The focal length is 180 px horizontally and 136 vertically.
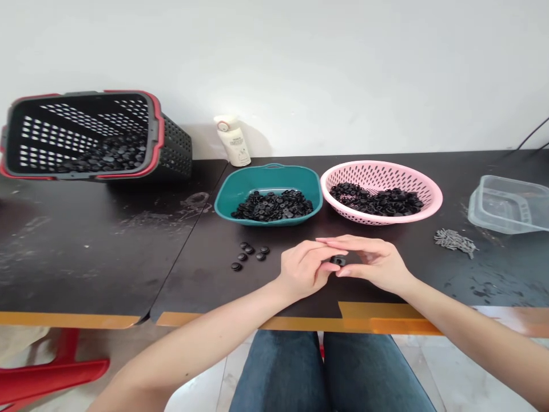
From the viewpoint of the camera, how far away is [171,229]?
0.437 m

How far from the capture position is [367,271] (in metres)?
0.202

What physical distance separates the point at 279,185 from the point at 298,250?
0.967ft

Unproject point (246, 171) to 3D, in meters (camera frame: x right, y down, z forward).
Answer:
(-0.067, -0.112, 0.449)

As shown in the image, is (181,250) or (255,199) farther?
(255,199)

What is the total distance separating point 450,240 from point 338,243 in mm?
303

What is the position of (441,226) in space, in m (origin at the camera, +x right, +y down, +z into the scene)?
(0.358, 0.058, 0.363)

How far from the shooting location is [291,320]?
27.2cm

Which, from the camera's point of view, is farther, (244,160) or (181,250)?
(244,160)

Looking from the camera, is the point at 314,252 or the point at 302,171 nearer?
the point at 314,252

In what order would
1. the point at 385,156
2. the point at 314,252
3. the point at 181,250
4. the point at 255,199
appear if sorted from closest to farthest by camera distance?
1. the point at 314,252
2. the point at 181,250
3. the point at 255,199
4. the point at 385,156

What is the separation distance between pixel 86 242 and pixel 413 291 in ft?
2.121

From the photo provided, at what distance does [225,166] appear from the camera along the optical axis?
0.617m

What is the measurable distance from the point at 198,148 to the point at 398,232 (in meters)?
0.672

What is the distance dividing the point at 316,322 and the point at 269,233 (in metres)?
0.241

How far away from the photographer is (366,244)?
210 mm

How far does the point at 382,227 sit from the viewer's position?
0.374 meters

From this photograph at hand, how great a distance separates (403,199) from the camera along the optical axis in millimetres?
376

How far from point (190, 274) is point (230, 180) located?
26.4cm

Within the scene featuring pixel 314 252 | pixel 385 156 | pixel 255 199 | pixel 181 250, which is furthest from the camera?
pixel 385 156

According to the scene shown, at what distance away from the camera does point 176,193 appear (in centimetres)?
54.0

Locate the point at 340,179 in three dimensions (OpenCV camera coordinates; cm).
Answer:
(17.2, -9.3, 45.8)

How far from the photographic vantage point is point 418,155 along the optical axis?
522 millimetres
